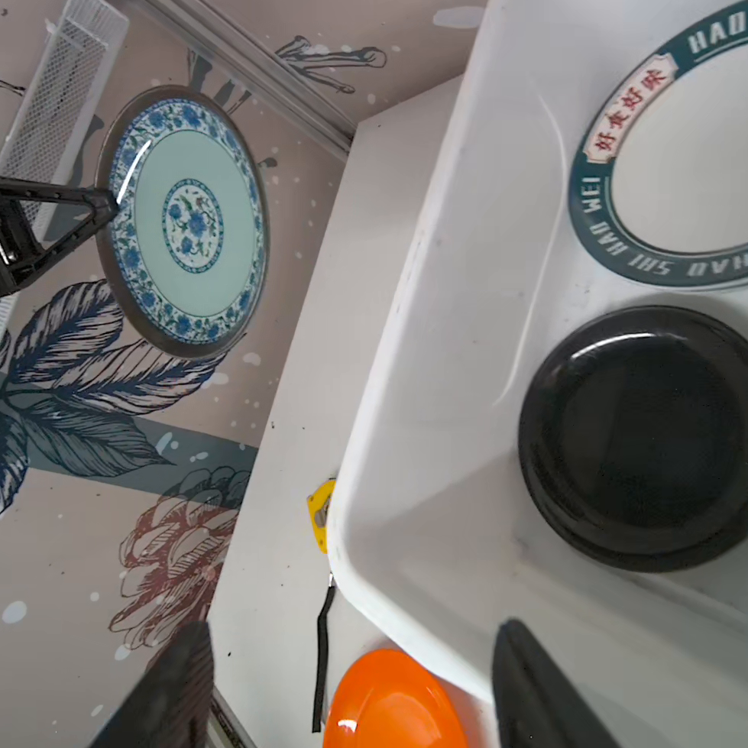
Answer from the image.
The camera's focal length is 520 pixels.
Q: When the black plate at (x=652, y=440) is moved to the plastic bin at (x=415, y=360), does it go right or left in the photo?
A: Left
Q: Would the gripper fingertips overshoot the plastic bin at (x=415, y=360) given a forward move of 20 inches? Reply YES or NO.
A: YES
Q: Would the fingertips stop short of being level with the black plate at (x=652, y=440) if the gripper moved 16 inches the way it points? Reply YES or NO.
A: NO
